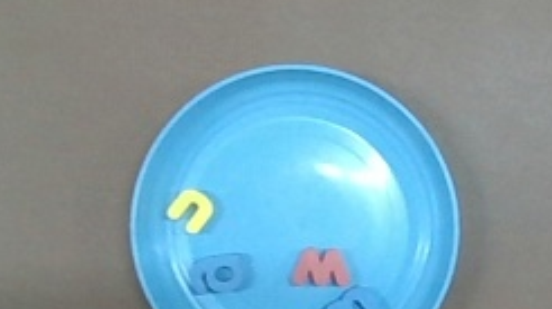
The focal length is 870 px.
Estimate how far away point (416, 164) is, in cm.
53.8
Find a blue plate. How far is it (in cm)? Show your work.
Position in the image: (292, 202)
Edge pixels: (131, 227), (458, 227)
Apparent span = 458 - 131 = 327 px
True span ≈ 19.8 cm
Depth = focal length * true span / apparent span = 870 * 19.8 / 327 = 52.7 cm
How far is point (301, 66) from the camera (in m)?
0.518
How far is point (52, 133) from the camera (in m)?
0.546
